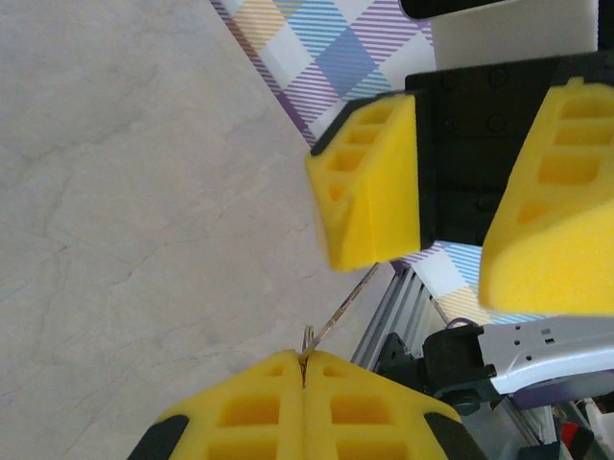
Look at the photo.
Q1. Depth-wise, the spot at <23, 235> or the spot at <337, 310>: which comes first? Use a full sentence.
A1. Weighing the spot at <23, 235> against the spot at <337, 310> for camera distance, the nearer is the spot at <23, 235>.

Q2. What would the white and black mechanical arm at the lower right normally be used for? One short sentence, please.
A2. A robot arm is normally used to reach for, pick up and move things.

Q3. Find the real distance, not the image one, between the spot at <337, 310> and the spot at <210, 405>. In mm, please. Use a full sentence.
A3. The segment joining the spot at <337, 310> and the spot at <210, 405> has a length of 439 mm.

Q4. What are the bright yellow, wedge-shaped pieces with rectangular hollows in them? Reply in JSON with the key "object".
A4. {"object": "robot gripper fingers"}

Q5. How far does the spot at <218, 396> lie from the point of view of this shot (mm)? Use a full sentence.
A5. From the lens, the spot at <218, 396> is about 70 mm away.

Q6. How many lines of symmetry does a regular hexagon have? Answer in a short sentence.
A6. A regular hexagon has six lines of symmetry.

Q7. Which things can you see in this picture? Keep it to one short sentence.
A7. I can see yellow gripper fingers, a thin brownish stick-like item, a grey marbled surface, a pastel checked pattern, metal rails and a white and black robot arm part.

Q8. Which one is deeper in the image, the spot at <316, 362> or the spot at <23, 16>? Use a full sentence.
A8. Measured from the camera, the farther of the spot at <23, 16> and the spot at <316, 362> is the spot at <23, 16>.

